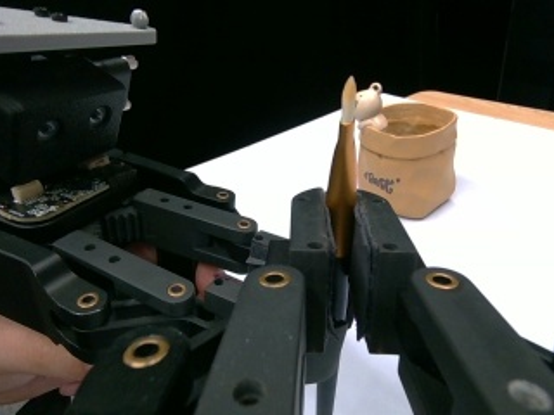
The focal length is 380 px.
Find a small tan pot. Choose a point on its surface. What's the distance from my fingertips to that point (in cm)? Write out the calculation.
Where the fingertips would meet: pixel (333, 229), depth: about 11.2 cm
Small tan pot: pixel (409, 159), depth: about 28.6 cm
Forward = object depth - fingertip depth = 28.6 - 11.2 = 17.4 cm
Right of the fingertips: about 7.2 cm
Down from the fingertips: about -4.3 cm
Distance = sqrt(forward^2 + right^2 + down^2) = sqrt(17.4^2 + 7.2^2 + (-4.3)^2) = 19.3 cm
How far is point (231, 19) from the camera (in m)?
0.85
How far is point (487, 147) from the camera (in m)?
0.40
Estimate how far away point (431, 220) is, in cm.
30.9
